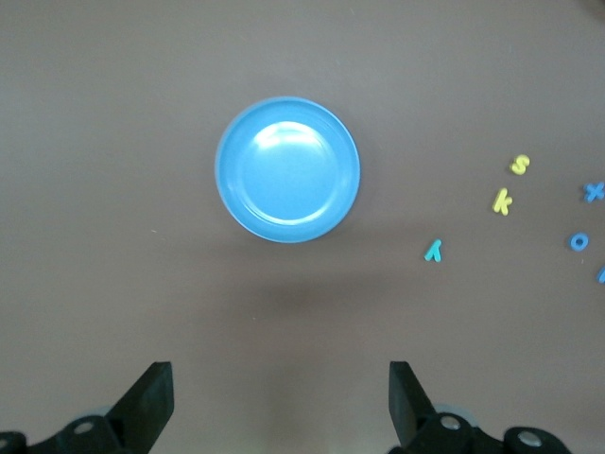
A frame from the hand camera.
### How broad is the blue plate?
198mm

